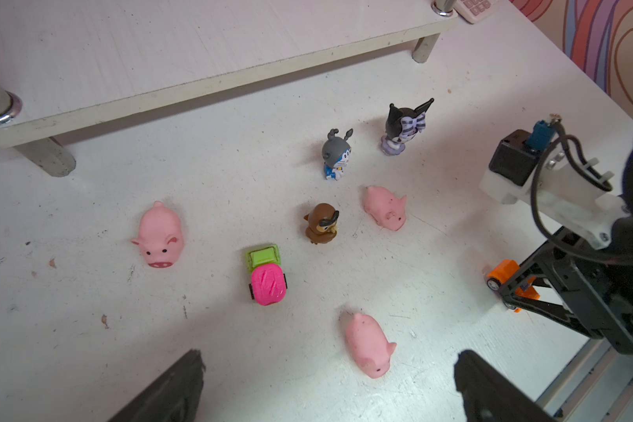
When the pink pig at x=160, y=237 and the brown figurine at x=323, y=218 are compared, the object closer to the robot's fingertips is the brown figurine.
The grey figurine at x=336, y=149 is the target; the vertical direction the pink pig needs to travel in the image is up.
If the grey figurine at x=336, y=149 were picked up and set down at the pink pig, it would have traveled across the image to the left.
